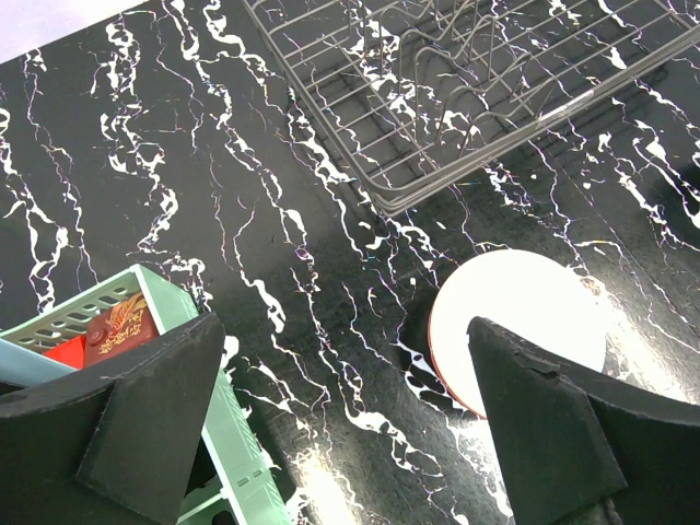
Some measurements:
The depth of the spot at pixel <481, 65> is 444 millimetres.
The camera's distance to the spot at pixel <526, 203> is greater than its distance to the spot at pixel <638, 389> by 307 millimetres.
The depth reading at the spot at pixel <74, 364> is 301 millimetres.
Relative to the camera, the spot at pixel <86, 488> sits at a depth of 70 millimetres.
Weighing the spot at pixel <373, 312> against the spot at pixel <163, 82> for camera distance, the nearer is the spot at pixel <373, 312>.
